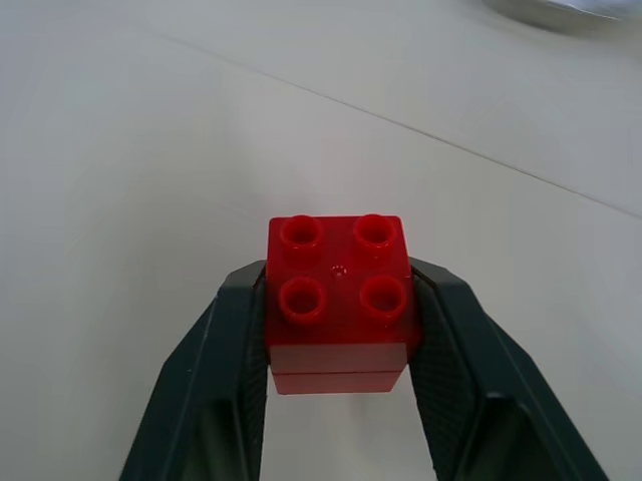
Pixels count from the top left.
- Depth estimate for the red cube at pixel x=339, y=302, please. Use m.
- 0.078 meters.
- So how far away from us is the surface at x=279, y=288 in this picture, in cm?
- 8.0 centimeters.
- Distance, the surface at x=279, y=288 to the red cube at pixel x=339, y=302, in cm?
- 1.3 centimeters.
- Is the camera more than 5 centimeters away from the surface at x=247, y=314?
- Yes.
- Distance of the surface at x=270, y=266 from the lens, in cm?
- 8.3 centimeters.
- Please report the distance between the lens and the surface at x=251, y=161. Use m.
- 0.189 meters.
